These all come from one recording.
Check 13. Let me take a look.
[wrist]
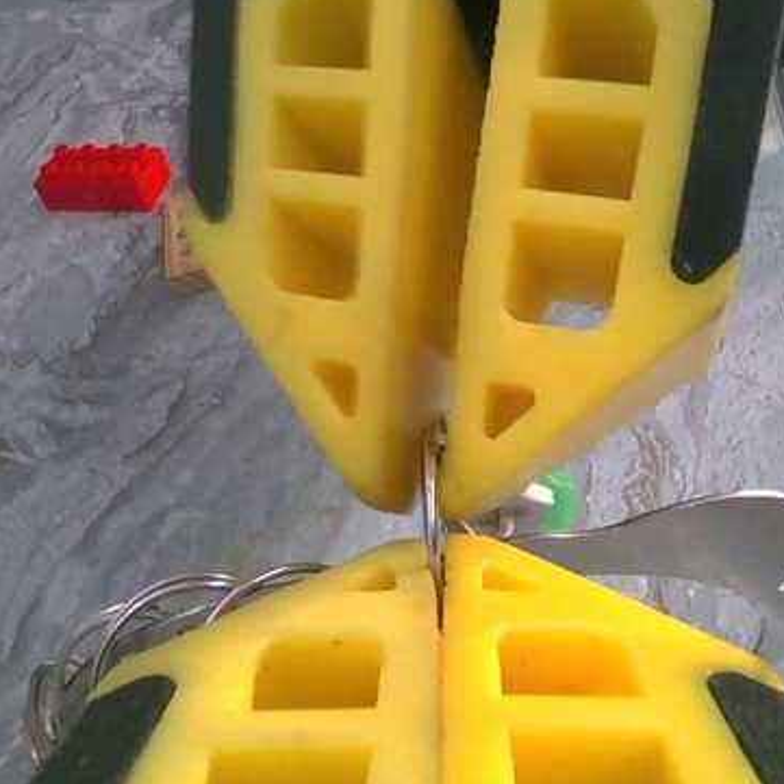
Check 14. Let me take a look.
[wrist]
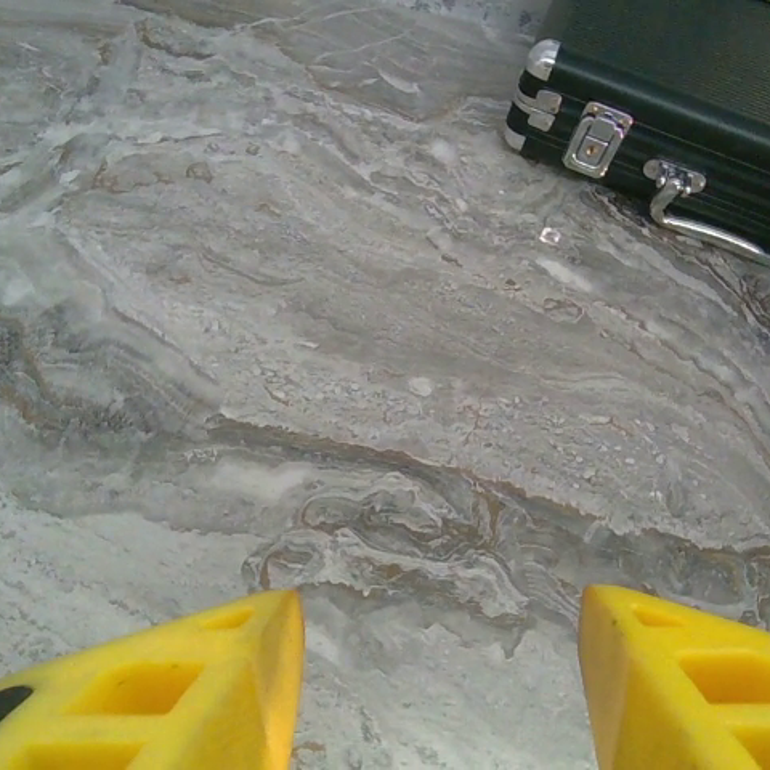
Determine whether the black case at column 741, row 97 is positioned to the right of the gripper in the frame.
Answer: yes
